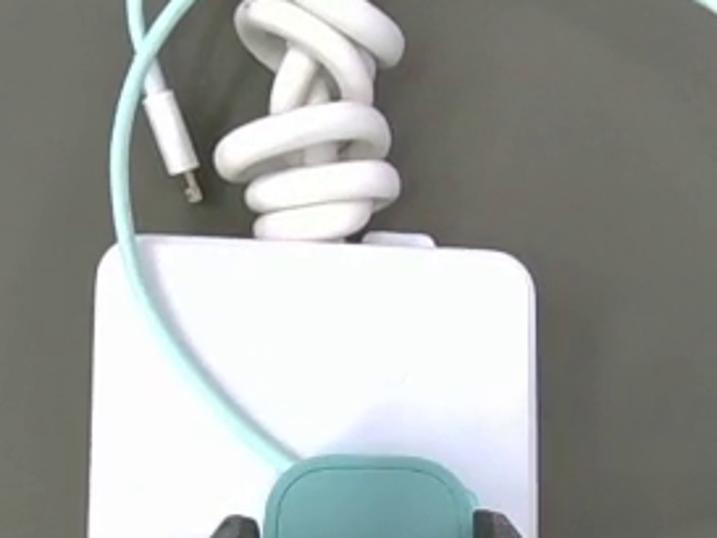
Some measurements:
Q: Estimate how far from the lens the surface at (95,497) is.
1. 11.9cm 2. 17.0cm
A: 2
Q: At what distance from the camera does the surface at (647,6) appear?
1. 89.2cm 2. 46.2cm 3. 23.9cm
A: 3
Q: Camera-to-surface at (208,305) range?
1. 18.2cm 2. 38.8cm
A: 1
